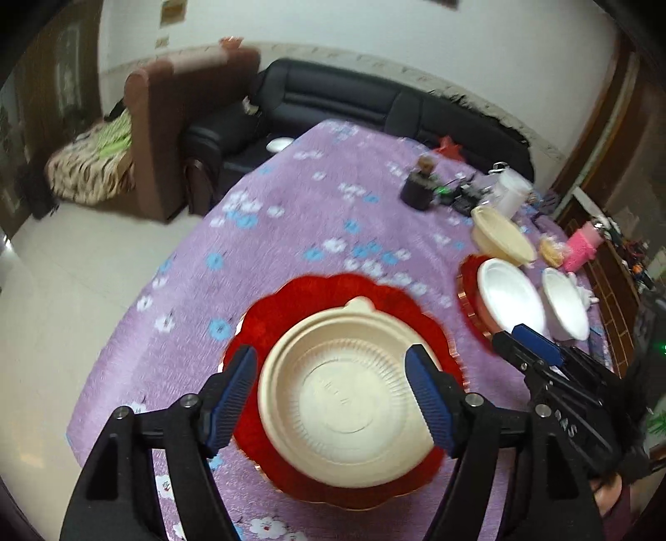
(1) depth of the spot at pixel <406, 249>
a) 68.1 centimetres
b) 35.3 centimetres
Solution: b)
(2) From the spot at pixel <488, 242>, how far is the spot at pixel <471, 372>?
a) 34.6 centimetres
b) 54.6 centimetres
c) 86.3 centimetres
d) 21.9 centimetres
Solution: d)
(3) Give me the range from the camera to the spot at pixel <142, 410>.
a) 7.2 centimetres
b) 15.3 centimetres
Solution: b)
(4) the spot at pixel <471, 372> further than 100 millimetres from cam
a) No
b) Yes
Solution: b)
